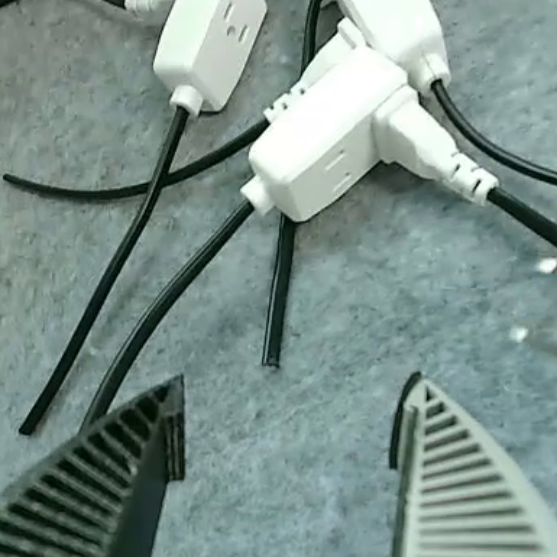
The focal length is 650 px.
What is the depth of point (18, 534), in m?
0.086
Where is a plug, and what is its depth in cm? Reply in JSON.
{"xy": [213, 22], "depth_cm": 22.5}
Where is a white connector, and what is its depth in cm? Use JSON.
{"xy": [358, 119], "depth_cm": 18.5}
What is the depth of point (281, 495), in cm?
18.2
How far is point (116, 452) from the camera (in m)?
0.105
